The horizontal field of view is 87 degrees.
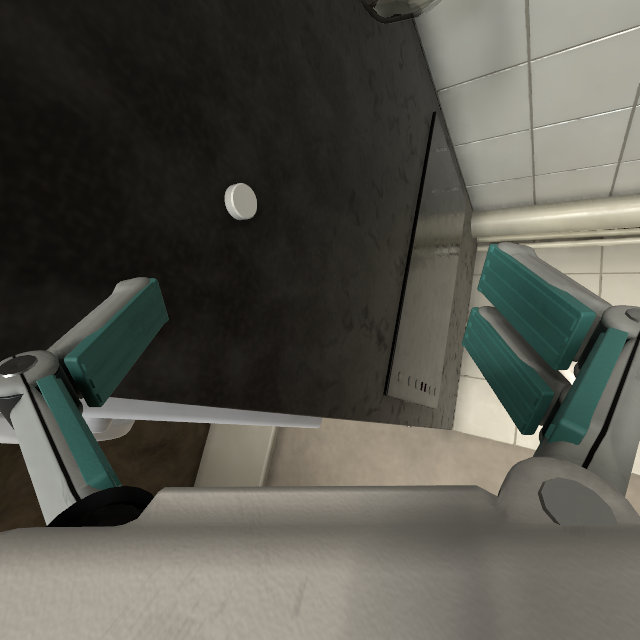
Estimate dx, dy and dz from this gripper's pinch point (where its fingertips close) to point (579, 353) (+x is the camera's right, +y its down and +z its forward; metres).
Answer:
(0.069, 0.017, -0.041)

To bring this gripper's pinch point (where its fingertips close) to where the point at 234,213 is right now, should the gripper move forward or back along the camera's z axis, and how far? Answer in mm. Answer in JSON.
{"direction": "forward", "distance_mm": 118}

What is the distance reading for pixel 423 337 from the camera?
0.625 m

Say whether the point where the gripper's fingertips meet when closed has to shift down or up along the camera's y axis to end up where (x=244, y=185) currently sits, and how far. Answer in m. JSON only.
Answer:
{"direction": "up", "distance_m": 0.092}

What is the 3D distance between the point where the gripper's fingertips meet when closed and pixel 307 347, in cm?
21.4

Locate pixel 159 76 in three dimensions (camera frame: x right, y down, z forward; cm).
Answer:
(-9.7, -14.7, 20.1)

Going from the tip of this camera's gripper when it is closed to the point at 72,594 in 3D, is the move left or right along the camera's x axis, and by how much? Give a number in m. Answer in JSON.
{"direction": "left", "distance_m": 0.022}

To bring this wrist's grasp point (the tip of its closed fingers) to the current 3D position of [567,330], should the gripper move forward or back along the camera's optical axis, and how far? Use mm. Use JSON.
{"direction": "back", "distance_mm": 47}

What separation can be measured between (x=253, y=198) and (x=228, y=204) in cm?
2.3

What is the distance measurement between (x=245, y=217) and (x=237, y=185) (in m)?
0.023

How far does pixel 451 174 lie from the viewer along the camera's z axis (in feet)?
2.325

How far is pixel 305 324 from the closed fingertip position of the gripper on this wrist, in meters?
0.206

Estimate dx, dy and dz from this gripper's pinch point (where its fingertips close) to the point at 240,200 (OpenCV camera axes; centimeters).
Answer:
(-5.9, -8.0, 11.8)

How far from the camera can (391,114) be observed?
0.467 metres

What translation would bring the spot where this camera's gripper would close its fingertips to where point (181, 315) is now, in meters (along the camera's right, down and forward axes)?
(-0.092, 0.006, 0.093)

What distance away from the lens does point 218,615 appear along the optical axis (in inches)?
1.14

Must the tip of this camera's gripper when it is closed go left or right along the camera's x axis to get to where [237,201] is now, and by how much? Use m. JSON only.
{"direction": "left", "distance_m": 0.060}

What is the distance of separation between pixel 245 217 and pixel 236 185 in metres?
0.023

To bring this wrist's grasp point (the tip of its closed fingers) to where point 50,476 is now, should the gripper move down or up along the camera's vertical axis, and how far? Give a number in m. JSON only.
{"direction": "down", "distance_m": 0.037}

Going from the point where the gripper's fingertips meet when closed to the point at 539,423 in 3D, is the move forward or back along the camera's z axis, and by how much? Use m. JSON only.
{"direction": "back", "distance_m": 0.031}
